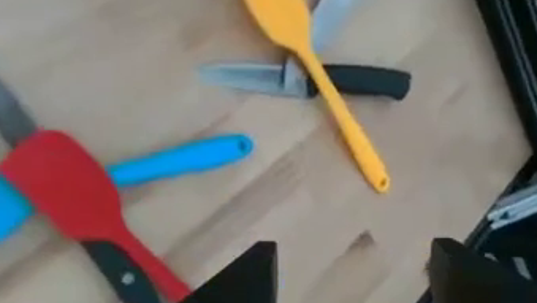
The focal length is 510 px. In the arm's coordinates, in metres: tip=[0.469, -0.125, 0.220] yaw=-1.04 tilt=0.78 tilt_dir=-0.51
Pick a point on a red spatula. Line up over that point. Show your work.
Red spatula: pixel (49, 167)
Where the gripper would land: (67, 210)
Error right in the picture ≈ -0.009 m
Error up in the picture ≈ 0.023 m
Picture right, in the arm's axes = (cos(yaw), sin(yaw)) = (cos(-1.04), sin(-1.04)) = (0.506, -0.862)
Picture up, in the arm's axes = (-sin(yaw), cos(yaw)) = (0.862, 0.506)
Move = error right * picture right + error up * picture up = -0.009 * (0.506, -0.862) + 0.023 * (0.862, 0.506) = (0.015, 0.019) m
New position = tip + move = (0.469, -0.125) + (0.015, 0.019) = (0.484, -0.106) m
Length of the move = sqrt(0.015^2 + 0.019^2) = 0.024 m
Lined up to begin with (within 0.02 m)? 0.024 >= 0.02, so no
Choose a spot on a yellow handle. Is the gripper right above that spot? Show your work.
Yellow handle: pixel (366, 156)
Where the gripper would land: (67, 210)
Error right in the picture ≈ 0.218 m
Error up in the picture ≈ 0.033 m
Picture right, in the arm's axes = (cos(yaw), sin(yaw)) = (cos(-1.04), sin(-1.04)) = (0.506, -0.862)
Picture up, in the arm's axes = (-sin(yaw), cos(yaw)) = (0.862, 0.506)
Move = error right * picture right + error up * picture up = 0.218 * (0.506, -0.862) + 0.033 * (0.862, 0.506) = (0.139, -0.171) m
New position = tip + move = (0.469, -0.125) + (0.139, -0.171) = (0.608, -0.296) m
Length of the move = sqrt(0.139^2 + (-0.171)^2) = 0.220 m
Lined up (within 0.02 m)? 0.220 >= 0.02, so no
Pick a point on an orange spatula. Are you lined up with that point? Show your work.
Orange spatula: pixel (278, 8)
Where the gripper would land: (67, 210)
Error right in the picture ≈ 0.128 m
Error up in the picture ≈ 0.129 m
Picture right, in the arm's axes = (cos(yaw), sin(yaw)) = (cos(-1.04), sin(-1.04)) = (0.506, -0.862)
Picture up, in the arm's axes = (-sin(yaw), cos(yaw)) = (0.862, 0.506)
Move = error right * picture right + error up * picture up = 0.128 * (0.506, -0.862) + 0.129 * (0.862, 0.506) = (0.176, -0.045) m
New position = tip + move = (0.469, -0.125) + (0.176, -0.045) = (0.645, -0.170) m
Length of the move = sqrt(0.176^2 + (-0.045)^2) = 0.182 m
Lined up (within 0.02 m)? 0.182 >= 0.02, so no
